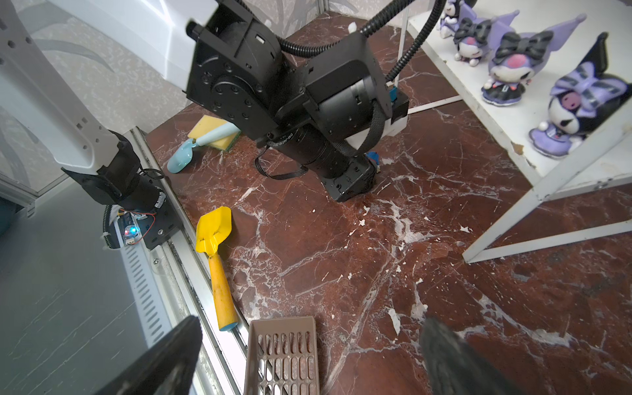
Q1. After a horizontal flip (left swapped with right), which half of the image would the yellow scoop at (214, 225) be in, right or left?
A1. right

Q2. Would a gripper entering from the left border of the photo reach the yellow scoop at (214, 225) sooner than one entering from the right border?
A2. yes

